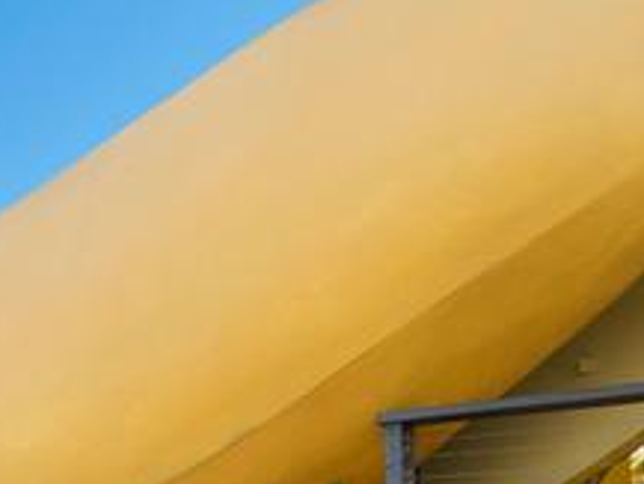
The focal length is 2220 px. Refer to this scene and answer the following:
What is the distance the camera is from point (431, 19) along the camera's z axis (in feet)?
25.3

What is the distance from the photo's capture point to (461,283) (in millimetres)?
7555

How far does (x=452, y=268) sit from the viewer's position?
7.54 m

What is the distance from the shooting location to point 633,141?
740 centimetres

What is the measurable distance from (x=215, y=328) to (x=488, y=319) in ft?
3.16

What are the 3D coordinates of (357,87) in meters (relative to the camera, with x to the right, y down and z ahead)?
(0.12, -0.54, 7.80)

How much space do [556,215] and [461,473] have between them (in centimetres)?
190

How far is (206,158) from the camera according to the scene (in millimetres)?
8111

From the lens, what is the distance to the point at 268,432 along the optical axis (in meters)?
7.84

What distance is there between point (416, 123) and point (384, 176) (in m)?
0.21

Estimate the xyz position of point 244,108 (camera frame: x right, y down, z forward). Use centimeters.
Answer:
(-28, -49, 809)

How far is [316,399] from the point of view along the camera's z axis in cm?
778

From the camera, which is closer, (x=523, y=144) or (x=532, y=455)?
(x=523, y=144)

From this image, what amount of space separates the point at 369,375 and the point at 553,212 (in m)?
0.86

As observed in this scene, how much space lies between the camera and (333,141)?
25.5 feet

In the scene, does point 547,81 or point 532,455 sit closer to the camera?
point 547,81

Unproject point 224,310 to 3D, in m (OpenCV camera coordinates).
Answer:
(-0.35, 0.24, 7.87)

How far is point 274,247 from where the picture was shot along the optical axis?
7.79m

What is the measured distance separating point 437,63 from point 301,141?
574 mm

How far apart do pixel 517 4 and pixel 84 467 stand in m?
2.32
